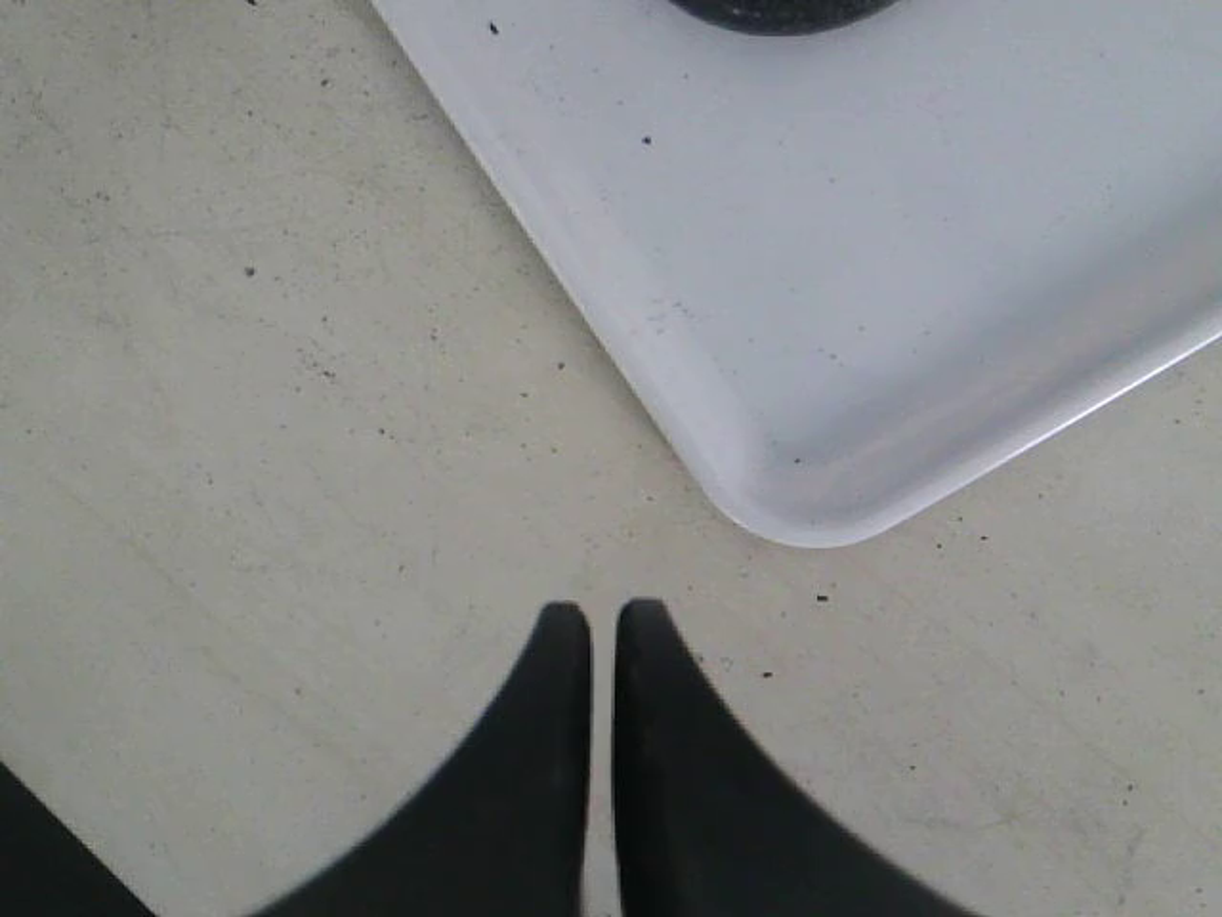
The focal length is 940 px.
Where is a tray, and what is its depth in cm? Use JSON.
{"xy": [867, 253], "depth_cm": 22.8}
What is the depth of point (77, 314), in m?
0.270
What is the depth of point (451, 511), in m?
0.258
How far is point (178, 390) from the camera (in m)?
0.268
